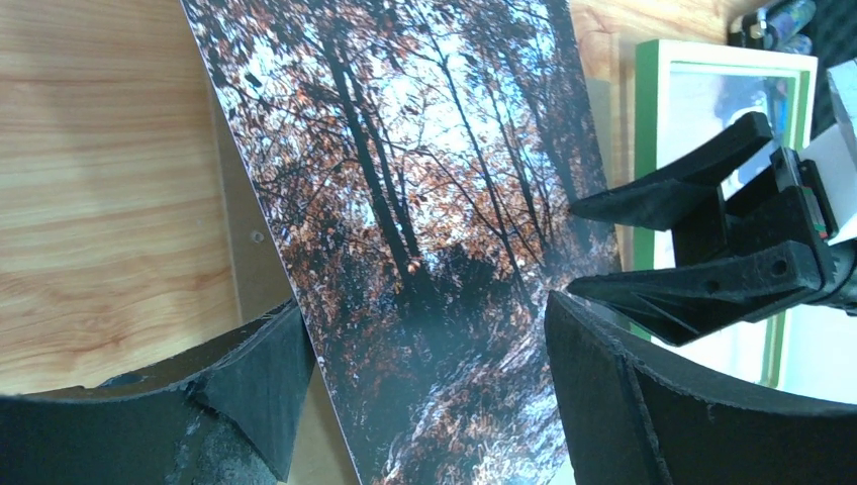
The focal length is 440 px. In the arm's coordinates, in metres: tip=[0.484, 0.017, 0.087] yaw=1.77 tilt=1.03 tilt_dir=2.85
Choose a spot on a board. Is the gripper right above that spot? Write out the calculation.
Board: pixel (405, 106)
Where the gripper would land: (351, 281)
Error right in the image ≈ 0.029 m
Error up in the image ≈ 0.083 m
Image right, in the arm's axes = (cos(yaw), sin(yaw)) = (cos(1.77), sin(1.77)) = (-0.198, 0.980)
Image up, in the arm's axes = (-sin(yaw), cos(yaw)) = (-0.980, -0.198)
Move = error right × image right + error up × image up = 0.029 × (-0.198, 0.980) + 0.083 × (-0.980, -0.198) = (-0.087, 0.012) m
Target = tip + move = (0.484, 0.017) + (-0.087, 0.012) = (0.397, 0.029) m
Distance to move = √((-0.087)² + 0.012²) = 0.088 m
Lined up (within 0.02 m)? 0.088 ≥ 0.02, so no
